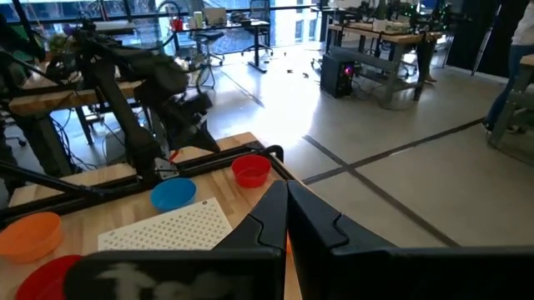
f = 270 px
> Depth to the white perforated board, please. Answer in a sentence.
The depth of the white perforated board is 19.2 inches.
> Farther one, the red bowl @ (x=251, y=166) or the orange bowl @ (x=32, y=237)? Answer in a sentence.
In terms of distance to the camera, between the red bowl @ (x=251, y=166) and the orange bowl @ (x=32, y=237) the larger belongs to the red bowl.
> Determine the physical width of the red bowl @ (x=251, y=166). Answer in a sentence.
The width across the red bowl @ (x=251, y=166) works out to 4.6 inches.
